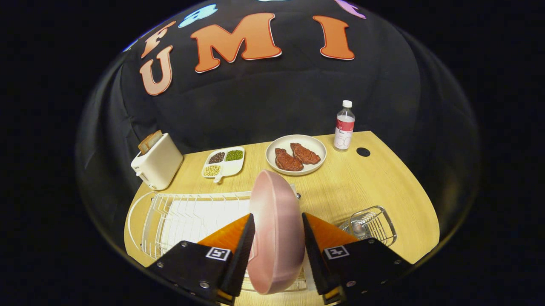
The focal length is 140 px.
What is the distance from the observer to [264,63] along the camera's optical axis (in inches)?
15.33

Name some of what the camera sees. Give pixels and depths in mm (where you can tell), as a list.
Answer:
- white wire dish rack [183, 216]
- white toaster [159, 163]: 360 mm
- spoon [358, 228]: 208 mm
- pink plate [274, 221]
- white plate [272, 154]: 466 mm
- water bottle [344, 126]

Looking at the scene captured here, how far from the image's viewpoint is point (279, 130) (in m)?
0.60

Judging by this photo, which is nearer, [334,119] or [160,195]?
[160,195]

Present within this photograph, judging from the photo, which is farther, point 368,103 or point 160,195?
point 368,103

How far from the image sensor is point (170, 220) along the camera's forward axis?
262 mm

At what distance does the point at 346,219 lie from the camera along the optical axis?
9.63 inches

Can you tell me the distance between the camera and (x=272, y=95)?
19.19 inches

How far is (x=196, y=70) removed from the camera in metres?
0.38

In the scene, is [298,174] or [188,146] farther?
[188,146]

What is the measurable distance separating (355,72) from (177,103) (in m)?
0.79

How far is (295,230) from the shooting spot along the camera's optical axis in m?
0.09

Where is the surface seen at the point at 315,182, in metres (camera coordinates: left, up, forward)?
(-0.103, -0.071, 0.355)

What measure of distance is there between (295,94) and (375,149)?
39.2cm

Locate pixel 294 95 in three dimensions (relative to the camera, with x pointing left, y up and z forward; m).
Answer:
(-0.071, 0.279, 0.487)

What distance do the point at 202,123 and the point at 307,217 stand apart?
25.20 inches

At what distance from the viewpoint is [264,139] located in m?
0.63

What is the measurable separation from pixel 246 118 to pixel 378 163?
1.773 feet
